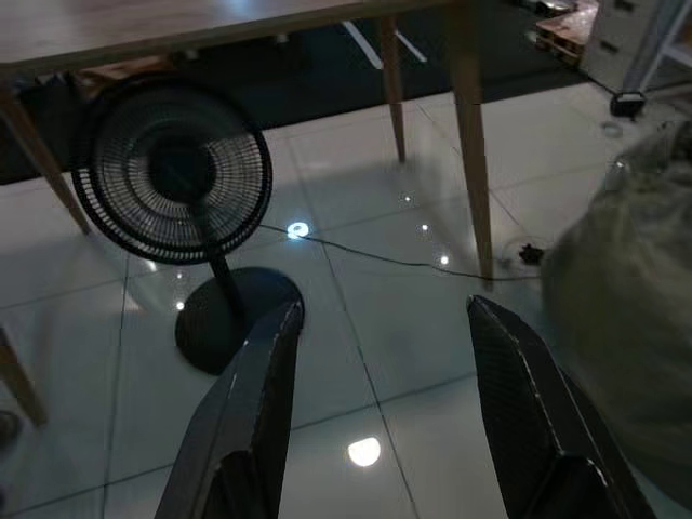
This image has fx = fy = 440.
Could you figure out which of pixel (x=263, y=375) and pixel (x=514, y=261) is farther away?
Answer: pixel (x=514, y=261)
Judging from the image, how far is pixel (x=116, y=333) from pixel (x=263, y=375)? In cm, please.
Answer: My estimate is 122.8 centimetres.
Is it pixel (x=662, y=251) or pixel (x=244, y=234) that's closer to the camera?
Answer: Pretty sure it's pixel (x=662, y=251).
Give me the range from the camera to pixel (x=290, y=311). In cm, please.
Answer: It's roughly 10.7 centimetres from the lens.
